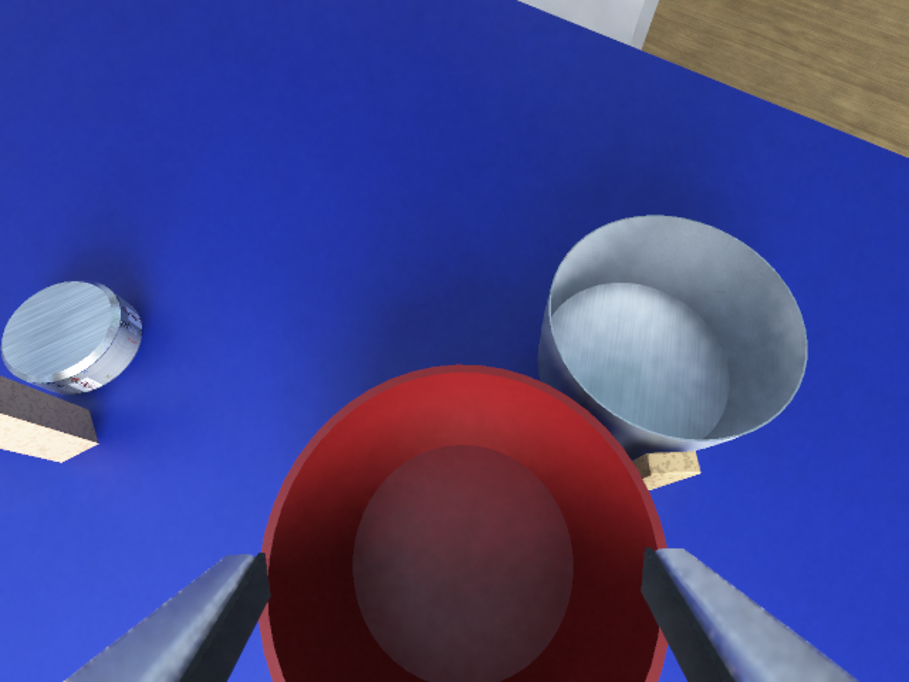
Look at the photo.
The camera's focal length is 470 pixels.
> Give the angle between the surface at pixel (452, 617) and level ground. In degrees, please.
0
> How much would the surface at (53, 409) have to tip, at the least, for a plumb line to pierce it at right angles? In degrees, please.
90
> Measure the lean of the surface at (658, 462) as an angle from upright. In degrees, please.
88
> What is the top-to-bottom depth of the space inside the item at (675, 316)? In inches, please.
3.1
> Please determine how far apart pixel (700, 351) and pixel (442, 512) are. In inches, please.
9.0
